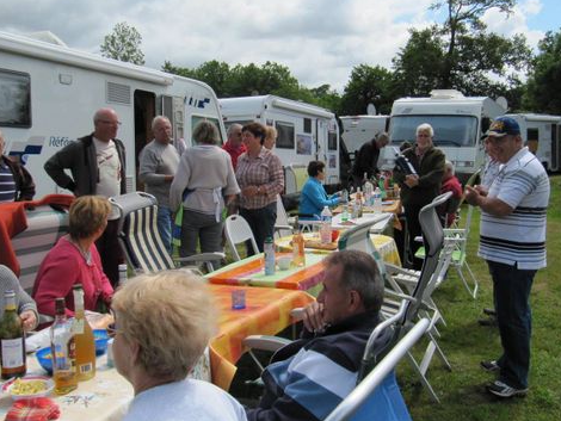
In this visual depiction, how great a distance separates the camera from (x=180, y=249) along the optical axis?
17.3ft

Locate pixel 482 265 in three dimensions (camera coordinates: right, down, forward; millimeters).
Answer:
(2600, 705, 7263)

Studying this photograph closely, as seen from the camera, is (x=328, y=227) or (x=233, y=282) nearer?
(x=233, y=282)

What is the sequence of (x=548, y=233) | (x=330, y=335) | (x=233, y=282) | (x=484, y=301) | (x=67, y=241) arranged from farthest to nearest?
(x=548, y=233) > (x=484, y=301) > (x=233, y=282) > (x=67, y=241) > (x=330, y=335)

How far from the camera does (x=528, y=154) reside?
3.41 meters

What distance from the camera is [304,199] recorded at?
6.93 m

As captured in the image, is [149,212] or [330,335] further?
[149,212]

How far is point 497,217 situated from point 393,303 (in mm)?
1189

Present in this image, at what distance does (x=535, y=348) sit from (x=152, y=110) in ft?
18.3

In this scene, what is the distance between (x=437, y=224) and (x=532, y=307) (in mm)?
2569

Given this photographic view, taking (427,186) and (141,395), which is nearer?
(141,395)

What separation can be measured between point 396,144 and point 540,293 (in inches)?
306

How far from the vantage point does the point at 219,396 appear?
4.31ft

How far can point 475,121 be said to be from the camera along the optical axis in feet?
42.4

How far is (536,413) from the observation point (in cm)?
338

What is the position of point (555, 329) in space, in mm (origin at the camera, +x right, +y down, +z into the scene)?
(2355, 1021, 4838)

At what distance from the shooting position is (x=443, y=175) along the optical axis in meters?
5.99

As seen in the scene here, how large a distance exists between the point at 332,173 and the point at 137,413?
48.8 ft

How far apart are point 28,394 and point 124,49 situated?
3057 cm

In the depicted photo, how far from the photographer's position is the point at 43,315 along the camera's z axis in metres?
2.73

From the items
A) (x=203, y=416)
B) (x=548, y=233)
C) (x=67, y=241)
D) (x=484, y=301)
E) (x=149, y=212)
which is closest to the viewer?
(x=203, y=416)

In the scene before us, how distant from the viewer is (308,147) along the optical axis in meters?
14.0

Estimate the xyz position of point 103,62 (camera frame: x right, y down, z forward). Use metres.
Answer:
(-2.03, -1.70, 6.53)
